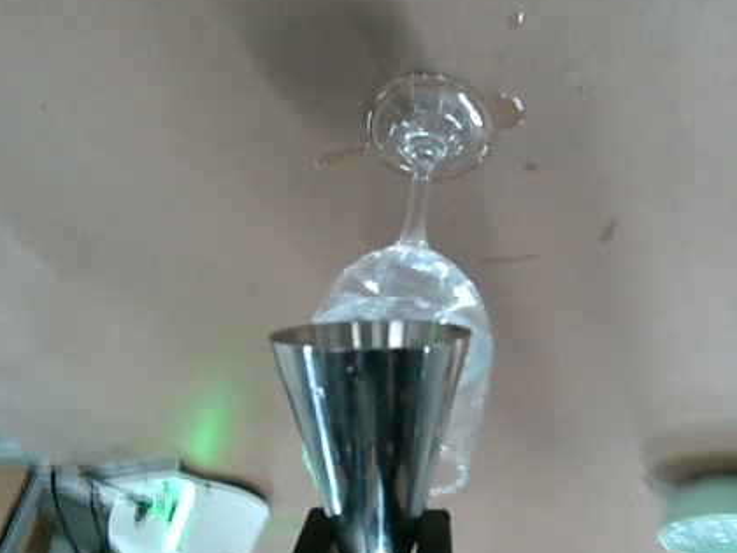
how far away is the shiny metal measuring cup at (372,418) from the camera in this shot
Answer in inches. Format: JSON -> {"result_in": 5.1}
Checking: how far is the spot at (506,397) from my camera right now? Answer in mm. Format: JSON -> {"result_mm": 587}
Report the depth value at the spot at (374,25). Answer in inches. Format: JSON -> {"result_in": 13.0}
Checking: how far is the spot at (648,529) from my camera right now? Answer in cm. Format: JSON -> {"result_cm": 79.3}
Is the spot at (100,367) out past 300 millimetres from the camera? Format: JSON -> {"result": true}
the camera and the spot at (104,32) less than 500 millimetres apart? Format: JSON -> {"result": true}
